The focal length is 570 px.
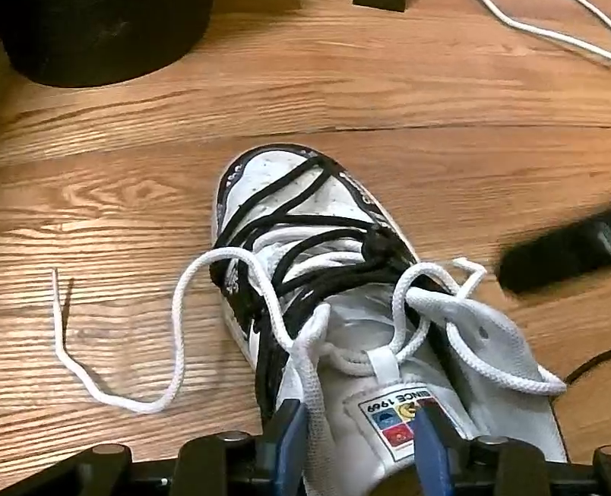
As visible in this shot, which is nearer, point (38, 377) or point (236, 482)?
point (236, 482)

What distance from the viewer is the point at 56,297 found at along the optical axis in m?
0.307

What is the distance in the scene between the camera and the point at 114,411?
27.6cm

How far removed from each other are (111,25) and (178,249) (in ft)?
0.615

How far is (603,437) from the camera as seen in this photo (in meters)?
0.281

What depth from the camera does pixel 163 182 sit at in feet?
1.226

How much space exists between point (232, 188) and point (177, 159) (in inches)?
4.31

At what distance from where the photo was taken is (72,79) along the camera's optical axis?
422mm

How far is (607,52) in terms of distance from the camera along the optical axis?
51.3cm

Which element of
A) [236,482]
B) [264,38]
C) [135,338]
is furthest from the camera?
[264,38]

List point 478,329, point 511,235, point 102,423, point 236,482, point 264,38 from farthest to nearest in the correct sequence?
point 264,38, point 511,235, point 102,423, point 478,329, point 236,482

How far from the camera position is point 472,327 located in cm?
18.2

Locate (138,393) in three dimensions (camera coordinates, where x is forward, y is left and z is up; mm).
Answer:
(283, 89, -75)

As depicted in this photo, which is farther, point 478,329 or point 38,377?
point 38,377

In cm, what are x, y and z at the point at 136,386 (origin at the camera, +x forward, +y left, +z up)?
(28.5, 9.1, -7.2)

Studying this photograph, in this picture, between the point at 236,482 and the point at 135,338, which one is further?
the point at 135,338

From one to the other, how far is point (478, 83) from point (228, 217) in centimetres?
30.1

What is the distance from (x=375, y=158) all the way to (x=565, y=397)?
0.689ft

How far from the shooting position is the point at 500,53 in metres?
0.511

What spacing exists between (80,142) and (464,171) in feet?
0.934

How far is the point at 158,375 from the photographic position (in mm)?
291

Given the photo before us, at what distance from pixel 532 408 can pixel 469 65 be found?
39.5 cm

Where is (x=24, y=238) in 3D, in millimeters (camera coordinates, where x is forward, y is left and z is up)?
(338, 183, 8)
